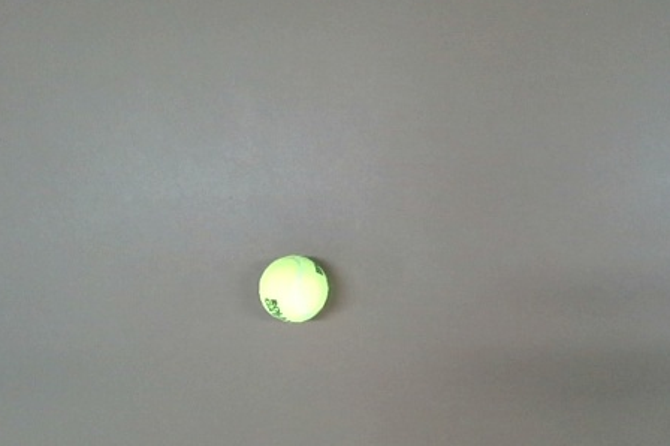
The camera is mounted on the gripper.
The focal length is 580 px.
10 centimeters of clearance, enough for the tennis ball @ column 293, row 285? Reply YES or NO.

YES.

